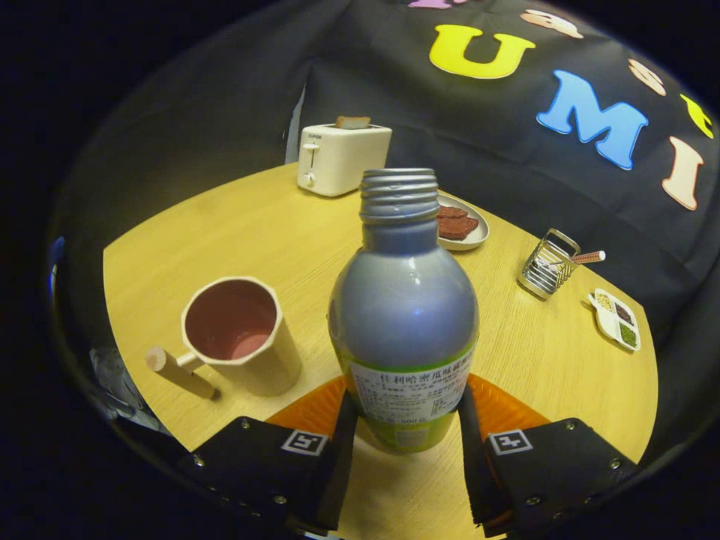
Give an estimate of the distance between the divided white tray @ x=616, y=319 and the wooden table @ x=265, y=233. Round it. 66 cm.
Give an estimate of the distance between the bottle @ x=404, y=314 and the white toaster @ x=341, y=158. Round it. 44 cm.
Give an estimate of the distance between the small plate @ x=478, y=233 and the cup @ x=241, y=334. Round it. 42 cm.
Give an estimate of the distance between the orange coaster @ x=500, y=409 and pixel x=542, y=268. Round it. 34 cm.
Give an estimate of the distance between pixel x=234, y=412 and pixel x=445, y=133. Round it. 81 cm.
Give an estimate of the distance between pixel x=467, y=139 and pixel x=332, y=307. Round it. 69 cm.
